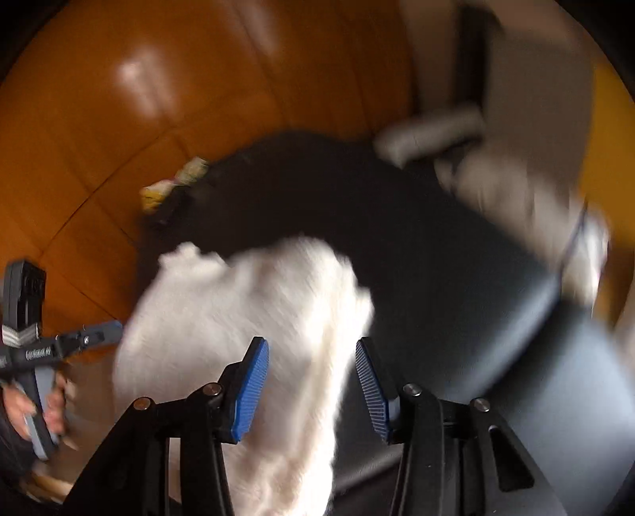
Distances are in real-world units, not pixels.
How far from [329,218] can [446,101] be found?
1025 mm

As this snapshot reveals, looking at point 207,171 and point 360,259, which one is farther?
point 207,171

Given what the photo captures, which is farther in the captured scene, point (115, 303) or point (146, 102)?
point (115, 303)

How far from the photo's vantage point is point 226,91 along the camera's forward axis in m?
0.620

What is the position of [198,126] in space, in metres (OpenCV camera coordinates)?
(-0.392, -0.508, 0.661)

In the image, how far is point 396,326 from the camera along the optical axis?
0.229 m

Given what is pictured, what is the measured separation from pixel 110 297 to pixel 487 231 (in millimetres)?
1358

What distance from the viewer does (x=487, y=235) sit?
259mm

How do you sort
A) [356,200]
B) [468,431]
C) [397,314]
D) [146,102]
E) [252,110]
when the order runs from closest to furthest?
[468,431] → [397,314] → [356,200] → [146,102] → [252,110]

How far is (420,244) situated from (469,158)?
1.348 feet

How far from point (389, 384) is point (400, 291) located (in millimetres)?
188

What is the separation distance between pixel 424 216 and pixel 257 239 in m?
0.252

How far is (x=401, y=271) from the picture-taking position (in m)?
0.267

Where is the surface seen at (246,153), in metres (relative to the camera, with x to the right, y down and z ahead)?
(-0.210, -0.381, 0.688)

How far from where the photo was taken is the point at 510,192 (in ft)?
1.231

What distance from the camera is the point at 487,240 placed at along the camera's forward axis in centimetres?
25.5

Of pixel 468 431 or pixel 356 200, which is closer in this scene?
pixel 468 431

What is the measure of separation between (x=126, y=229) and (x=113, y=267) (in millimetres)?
208

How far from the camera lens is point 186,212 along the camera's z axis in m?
0.536

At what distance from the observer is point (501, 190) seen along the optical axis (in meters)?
0.386

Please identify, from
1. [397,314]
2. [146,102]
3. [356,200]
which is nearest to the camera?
[397,314]

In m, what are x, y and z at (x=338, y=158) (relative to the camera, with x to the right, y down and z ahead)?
(0.057, -0.249, 0.484)

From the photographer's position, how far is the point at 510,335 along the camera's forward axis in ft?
0.590
